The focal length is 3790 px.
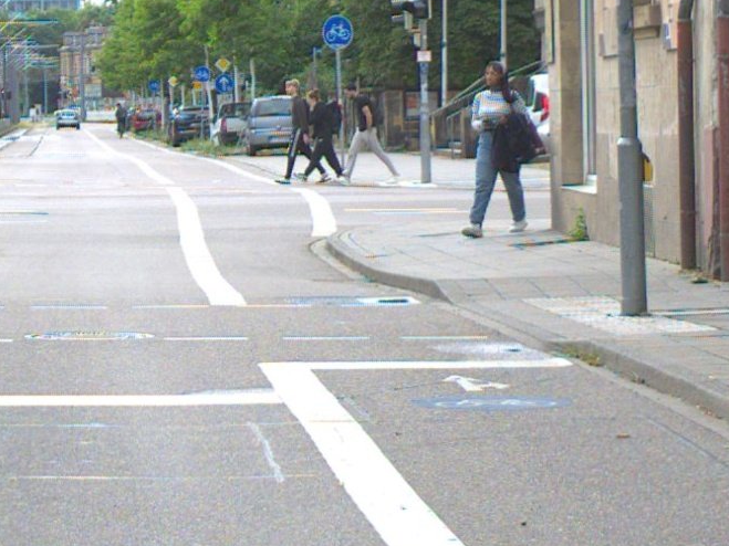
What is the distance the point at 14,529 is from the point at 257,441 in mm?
3062

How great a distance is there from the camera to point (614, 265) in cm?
2871

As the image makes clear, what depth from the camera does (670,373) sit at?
19088 millimetres

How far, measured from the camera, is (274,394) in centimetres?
1814

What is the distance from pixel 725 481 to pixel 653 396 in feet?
11.5

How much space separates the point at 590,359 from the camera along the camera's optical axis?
20226mm

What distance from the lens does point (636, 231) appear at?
1296 inches

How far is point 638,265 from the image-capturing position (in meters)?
28.4

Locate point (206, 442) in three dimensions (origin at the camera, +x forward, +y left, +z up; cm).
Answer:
(1605, 67, -71)

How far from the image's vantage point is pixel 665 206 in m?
30.8

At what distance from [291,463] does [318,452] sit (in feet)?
1.26

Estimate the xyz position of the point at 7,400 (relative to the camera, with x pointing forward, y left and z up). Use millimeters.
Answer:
(17922, 1691, -602)

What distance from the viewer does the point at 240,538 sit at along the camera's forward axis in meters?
12.8

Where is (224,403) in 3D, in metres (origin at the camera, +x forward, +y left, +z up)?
(17.69, 0.66, -0.61)

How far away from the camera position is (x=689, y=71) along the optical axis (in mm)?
29504

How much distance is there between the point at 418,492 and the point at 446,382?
15.5 feet

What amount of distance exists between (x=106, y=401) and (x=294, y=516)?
15.1 feet

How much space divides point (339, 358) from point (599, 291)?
639cm
